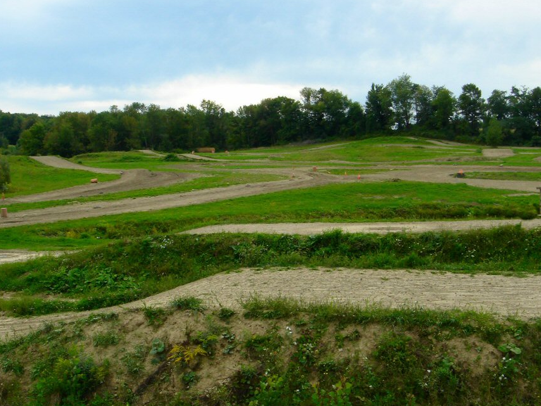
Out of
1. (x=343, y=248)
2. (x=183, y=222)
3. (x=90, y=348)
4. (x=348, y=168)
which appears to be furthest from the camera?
(x=348, y=168)

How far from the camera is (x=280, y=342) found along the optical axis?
9886 millimetres

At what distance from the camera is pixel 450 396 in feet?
27.8

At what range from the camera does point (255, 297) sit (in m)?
11.5

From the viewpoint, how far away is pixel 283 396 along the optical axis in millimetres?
8956

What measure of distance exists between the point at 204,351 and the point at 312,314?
2681 mm

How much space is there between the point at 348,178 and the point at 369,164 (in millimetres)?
14941

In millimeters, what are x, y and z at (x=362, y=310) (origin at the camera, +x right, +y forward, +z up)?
(2177, 10179, -2538)

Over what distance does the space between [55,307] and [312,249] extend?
30.3 ft

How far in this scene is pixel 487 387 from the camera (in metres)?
8.43

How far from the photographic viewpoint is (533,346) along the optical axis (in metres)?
8.85

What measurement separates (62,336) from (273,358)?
562 centimetres

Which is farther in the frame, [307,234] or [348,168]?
[348,168]

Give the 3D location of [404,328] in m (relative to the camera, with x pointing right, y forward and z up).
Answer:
(2.97, 9.57, -2.77)

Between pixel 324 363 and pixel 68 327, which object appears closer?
pixel 324 363

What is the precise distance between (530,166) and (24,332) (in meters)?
45.5

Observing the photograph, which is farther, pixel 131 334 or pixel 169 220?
pixel 169 220

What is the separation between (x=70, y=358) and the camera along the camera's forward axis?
10143 millimetres

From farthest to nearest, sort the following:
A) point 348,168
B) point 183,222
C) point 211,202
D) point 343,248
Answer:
1. point 348,168
2. point 211,202
3. point 183,222
4. point 343,248

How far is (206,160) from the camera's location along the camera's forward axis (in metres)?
69.4

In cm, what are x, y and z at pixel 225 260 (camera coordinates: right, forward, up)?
(-175, 1667, -222)

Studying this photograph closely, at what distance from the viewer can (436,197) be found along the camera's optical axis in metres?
27.9

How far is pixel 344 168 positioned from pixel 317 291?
39588 millimetres
